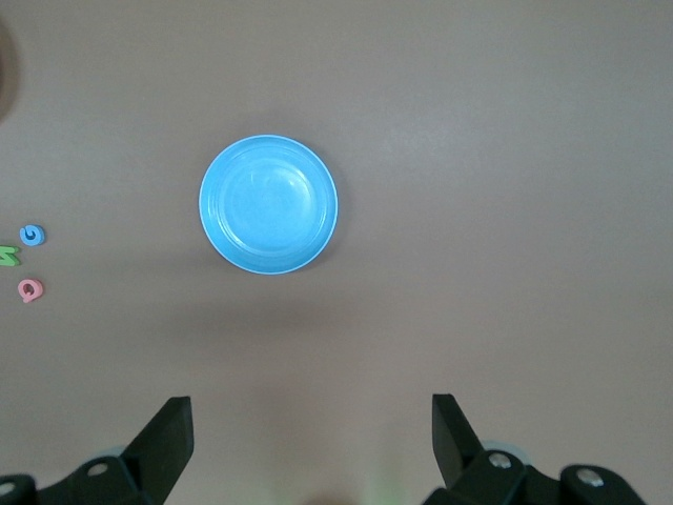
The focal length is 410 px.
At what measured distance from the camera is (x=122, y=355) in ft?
2.126

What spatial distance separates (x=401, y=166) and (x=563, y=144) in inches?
9.18

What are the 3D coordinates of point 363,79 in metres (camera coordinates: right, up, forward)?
(0.034, 0.246, 0.571)

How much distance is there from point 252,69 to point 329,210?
0.227 metres

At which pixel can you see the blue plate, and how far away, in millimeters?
(268, 205), 599 millimeters

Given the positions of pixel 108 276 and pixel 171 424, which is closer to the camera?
pixel 171 424

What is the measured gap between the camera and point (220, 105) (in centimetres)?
58.2

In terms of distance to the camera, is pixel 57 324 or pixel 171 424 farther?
pixel 57 324

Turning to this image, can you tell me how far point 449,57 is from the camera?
1.849 feet

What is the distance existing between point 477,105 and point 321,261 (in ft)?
1.040

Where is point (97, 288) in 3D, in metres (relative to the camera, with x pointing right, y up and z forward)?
(-0.377, -0.054, 0.631)

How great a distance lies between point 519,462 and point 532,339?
1.935 ft

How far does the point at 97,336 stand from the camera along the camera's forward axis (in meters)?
0.644

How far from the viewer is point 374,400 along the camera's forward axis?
2.132 ft

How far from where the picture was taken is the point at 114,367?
652mm

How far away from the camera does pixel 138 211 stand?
24.00 inches

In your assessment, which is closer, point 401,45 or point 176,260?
point 401,45

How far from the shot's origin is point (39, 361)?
0.653 metres
